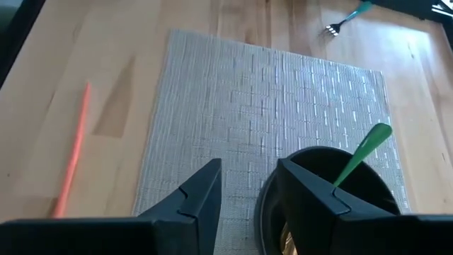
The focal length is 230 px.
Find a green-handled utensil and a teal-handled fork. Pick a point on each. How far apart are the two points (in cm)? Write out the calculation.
Green-handled utensil: pixel (364, 153), depth ≈ 22.8 cm
Teal-handled fork: pixel (342, 20), depth ≈ 42.9 cm
Difference in the image plane ≈ 24.2 cm
Depth difference = 42.9 - 22.8 = 20.1 cm
Total distance = √(difference in the image plane² + depth difference²) = √(24.2² + 20.1²) = 31.5 cm
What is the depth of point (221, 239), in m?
0.248
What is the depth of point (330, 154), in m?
0.233
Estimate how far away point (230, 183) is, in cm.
27.1
